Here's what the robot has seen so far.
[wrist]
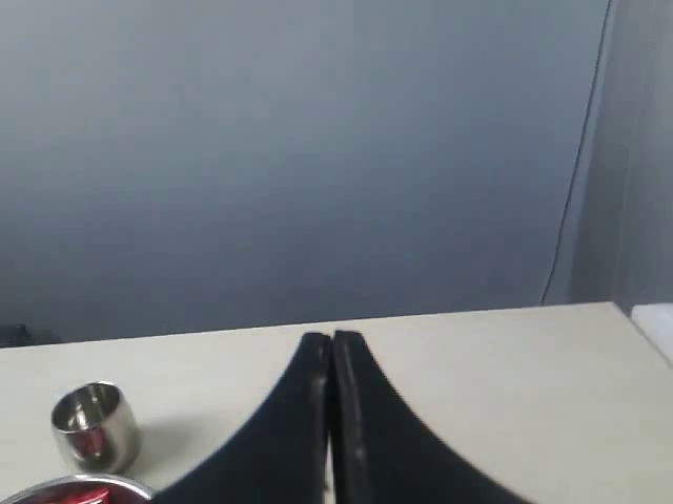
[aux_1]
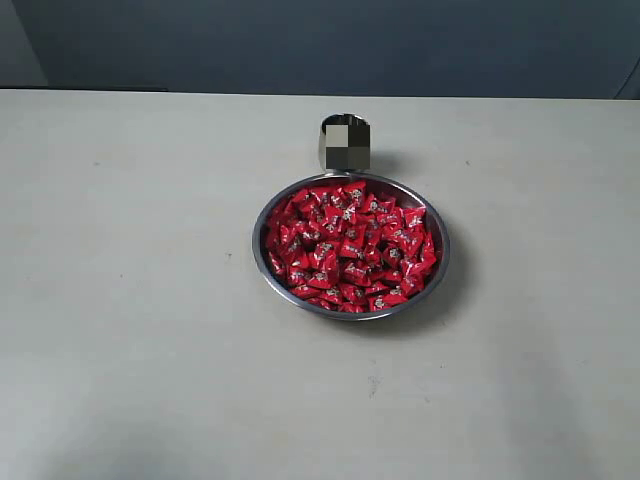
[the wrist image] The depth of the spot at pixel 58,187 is 0.867 metres.
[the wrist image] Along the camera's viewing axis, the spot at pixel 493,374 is 0.612 metres out.
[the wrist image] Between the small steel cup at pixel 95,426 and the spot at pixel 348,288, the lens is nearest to the small steel cup at pixel 95,426.
